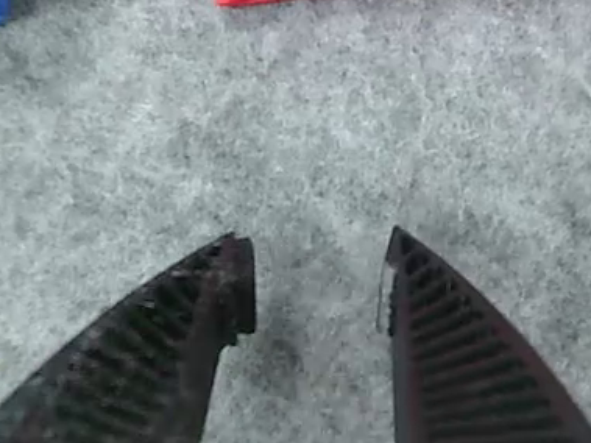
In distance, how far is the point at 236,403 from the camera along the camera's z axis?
13.9 centimetres

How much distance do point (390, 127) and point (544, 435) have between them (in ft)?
0.224

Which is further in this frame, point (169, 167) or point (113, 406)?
point (169, 167)

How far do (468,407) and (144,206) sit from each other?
2.84 inches

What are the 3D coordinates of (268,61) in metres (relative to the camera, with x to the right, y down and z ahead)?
(-0.005, -0.031, 0.136)

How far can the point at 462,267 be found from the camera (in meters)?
0.141

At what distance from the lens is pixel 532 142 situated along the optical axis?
0.141 meters

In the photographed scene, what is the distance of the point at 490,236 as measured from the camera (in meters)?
0.141

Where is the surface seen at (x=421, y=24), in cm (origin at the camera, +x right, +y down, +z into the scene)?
(2.5, -3.9, 13.9)

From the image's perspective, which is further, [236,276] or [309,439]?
[309,439]

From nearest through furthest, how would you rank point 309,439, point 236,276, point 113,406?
point 113,406, point 236,276, point 309,439

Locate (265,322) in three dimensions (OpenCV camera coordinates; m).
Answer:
(-0.006, 0.019, 0.139)

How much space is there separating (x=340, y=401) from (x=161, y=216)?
50 millimetres

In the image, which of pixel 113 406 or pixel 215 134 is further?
pixel 215 134

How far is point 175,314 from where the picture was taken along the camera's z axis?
0.360 ft

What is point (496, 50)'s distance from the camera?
0.459 feet

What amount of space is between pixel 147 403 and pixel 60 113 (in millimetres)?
65

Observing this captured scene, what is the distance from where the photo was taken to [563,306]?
0.466ft

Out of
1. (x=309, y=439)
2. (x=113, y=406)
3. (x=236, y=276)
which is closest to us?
(x=113, y=406)

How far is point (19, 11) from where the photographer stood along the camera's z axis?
0.133 metres

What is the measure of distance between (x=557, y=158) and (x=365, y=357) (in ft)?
0.180

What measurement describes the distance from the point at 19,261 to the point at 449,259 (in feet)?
0.271

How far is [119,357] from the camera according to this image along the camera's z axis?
99mm
